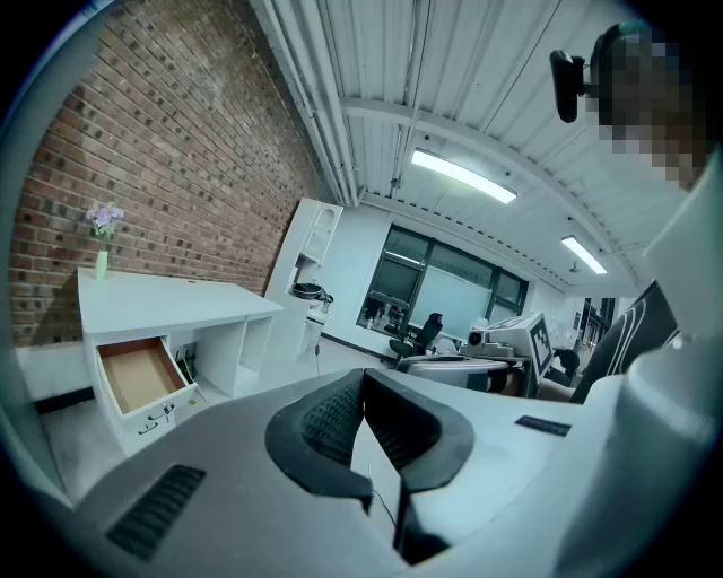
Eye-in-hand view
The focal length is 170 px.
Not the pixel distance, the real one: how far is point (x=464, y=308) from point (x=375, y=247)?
232 centimetres
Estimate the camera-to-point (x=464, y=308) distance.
337 centimetres
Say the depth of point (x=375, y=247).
324 centimetres
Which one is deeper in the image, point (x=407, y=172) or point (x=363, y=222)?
point (x=363, y=222)
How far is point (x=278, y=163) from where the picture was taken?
144 centimetres
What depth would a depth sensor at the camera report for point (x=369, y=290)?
334 centimetres
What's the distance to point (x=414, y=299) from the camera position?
338 centimetres
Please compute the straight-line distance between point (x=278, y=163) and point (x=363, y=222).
203 centimetres
